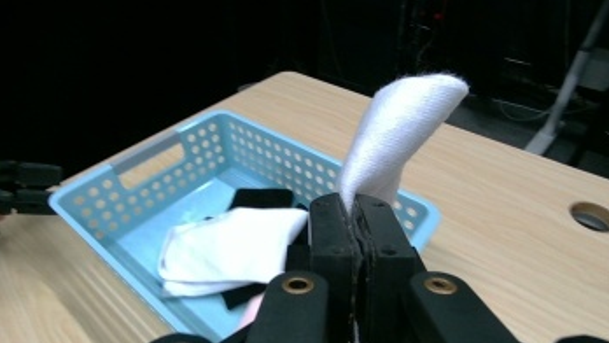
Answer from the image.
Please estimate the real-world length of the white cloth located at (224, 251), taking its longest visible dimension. 0.136 metres
